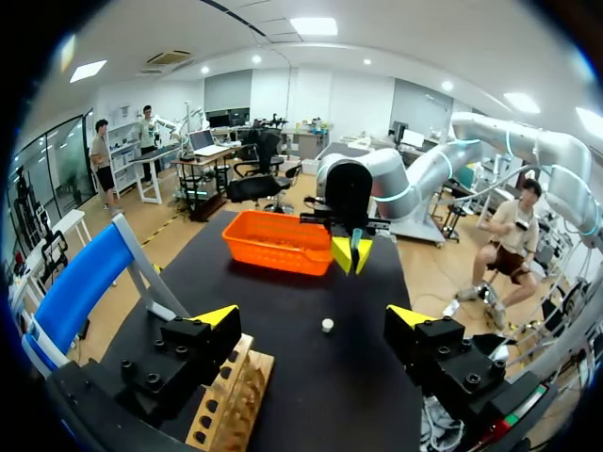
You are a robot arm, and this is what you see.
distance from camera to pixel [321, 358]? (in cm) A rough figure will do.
It's about 34 cm away.
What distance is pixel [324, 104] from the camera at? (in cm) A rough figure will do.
Looks like 408 cm.
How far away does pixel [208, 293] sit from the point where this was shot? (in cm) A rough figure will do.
Around 44 cm.
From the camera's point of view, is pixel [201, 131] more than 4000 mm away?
no
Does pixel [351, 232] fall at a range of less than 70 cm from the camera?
yes
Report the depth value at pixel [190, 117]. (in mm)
2127 mm, roughly.
